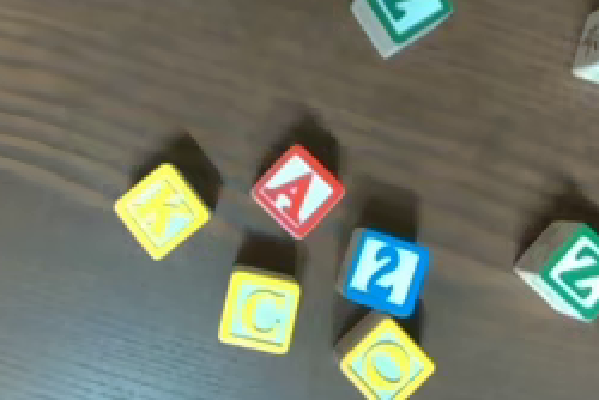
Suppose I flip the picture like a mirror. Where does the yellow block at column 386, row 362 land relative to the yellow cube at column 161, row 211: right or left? Left.
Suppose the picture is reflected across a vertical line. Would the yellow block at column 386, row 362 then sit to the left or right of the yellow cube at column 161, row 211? Left.
